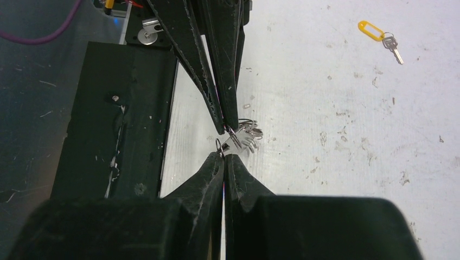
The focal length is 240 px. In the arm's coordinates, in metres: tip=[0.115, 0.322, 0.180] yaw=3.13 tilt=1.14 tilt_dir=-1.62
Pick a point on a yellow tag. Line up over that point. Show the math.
Yellow tag: at (368, 28)
Where the gripper would land: (215, 177)
Offset right in the image ≈ 0.261 m
Offset up in the image ≈ 0.255 m
Image right, in the arm's axes = (cos(yaw), sin(yaw)) = (cos(3.13), sin(3.13)) = (-1.000, 0.012)
Image up, in the arm's axes = (-sin(yaw), cos(yaw)) = (-0.012, -1.000)
Move = offset right × image right + offset up × image up = 0.261 × (-1.000, 0.012) + 0.255 × (-0.012, -1.000) = (-0.264, -0.252) m
Goal = tip + move = (0.115, 0.322) + (-0.264, -0.252) = (-0.149, 0.070) m
Length of the move = √((-0.264)² + (-0.252)²) = 0.365 m
Lined up before the move (within 0.02 m)? 0.365 ≥ 0.02, so no
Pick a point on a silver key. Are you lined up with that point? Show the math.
Silver key: at (390, 43)
Where the gripper would land: (215, 177)
Offset right in the image ≈ 0.297 m
Offset up in the image ≈ 0.227 m
Image right, in the arm's axes = (cos(yaw), sin(yaw)) = (cos(3.13), sin(3.13)) = (-1.000, 0.012)
Image up, in the arm's axes = (-sin(yaw), cos(yaw)) = (-0.012, -1.000)
Move = offset right × image right + offset up × image up = 0.297 × (-1.000, 0.012) + 0.227 × (-0.012, -1.000) = (-0.300, -0.223) m
Goal = tip + move = (0.115, 0.322) + (-0.300, -0.223) = (-0.185, 0.099) m
Length of the move = √((-0.300)² + (-0.223)²) = 0.374 m
Lined up (within 0.02 m)? 0.374 ≥ 0.02, so no
